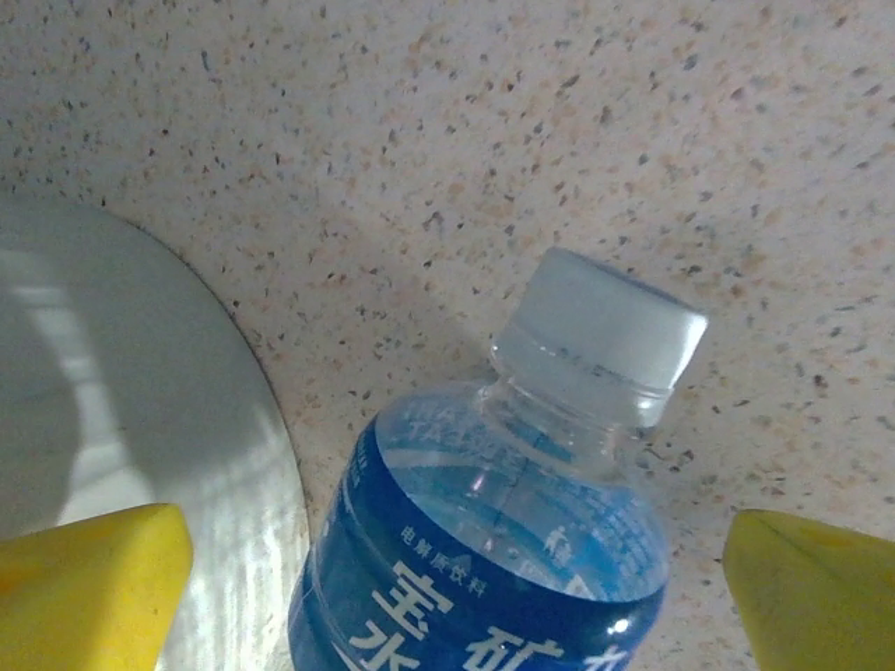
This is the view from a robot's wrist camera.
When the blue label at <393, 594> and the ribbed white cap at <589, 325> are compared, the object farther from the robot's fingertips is the ribbed white cap.
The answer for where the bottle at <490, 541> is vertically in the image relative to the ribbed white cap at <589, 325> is down.
